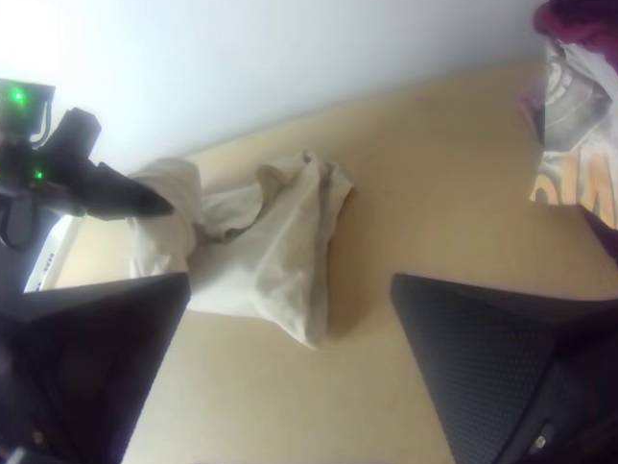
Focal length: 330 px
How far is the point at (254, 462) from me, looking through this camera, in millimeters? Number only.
260

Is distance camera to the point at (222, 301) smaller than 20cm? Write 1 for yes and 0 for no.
0

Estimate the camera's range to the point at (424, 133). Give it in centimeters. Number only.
37.7

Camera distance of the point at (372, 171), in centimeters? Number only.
38.6

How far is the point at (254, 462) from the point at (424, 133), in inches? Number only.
16.2

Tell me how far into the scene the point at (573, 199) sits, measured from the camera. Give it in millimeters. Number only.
206

